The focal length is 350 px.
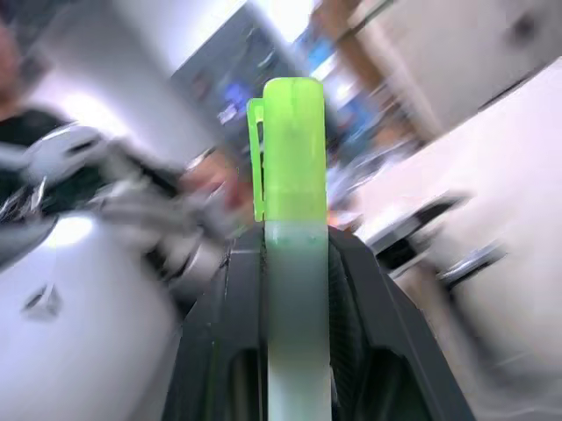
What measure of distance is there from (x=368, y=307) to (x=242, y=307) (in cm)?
2.3

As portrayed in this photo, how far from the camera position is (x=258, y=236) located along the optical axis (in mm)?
89

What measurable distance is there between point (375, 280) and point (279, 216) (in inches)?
1.05

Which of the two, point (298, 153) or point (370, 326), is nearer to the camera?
point (370, 326)

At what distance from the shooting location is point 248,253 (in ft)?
0.27

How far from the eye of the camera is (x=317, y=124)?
0.09m

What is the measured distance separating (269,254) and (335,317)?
0.02 meters

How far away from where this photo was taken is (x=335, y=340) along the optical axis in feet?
0.25

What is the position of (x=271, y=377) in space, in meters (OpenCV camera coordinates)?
(-0.001, 0.042, 0.087)

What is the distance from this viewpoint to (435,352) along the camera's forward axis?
60 mm

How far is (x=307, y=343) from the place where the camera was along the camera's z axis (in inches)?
3.24

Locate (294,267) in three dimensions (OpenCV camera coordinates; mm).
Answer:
(4, 13, 82)

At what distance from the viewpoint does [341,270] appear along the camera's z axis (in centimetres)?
7.4

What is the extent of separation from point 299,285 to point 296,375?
0.02m

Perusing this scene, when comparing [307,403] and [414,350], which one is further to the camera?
[307,403]

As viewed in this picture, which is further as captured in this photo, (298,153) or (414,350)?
(298,153)

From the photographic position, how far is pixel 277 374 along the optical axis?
8.6 centimetres

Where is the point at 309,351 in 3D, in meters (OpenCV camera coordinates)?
(0.008, 0.034, 0.083)

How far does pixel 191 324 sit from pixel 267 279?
0.076ft

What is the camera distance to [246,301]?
64mm

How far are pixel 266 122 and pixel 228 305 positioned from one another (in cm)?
4.8
